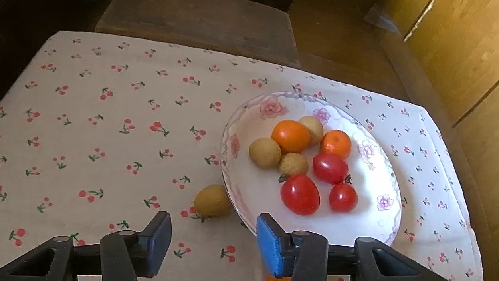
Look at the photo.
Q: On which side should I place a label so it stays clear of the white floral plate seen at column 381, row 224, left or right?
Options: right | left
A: left
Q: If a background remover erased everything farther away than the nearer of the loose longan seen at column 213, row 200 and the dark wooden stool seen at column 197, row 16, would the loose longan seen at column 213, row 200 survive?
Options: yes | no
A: yes
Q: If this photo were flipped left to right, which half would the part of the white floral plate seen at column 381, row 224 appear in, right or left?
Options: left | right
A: left
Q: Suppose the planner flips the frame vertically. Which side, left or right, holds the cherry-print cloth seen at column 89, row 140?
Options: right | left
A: left
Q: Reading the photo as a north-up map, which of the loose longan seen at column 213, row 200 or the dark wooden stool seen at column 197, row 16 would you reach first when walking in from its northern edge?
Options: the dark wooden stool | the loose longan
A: the dark wooden stool
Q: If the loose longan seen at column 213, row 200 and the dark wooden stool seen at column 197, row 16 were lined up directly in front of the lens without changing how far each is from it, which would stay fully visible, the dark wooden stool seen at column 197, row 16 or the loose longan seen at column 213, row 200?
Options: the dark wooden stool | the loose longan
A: the loose longan
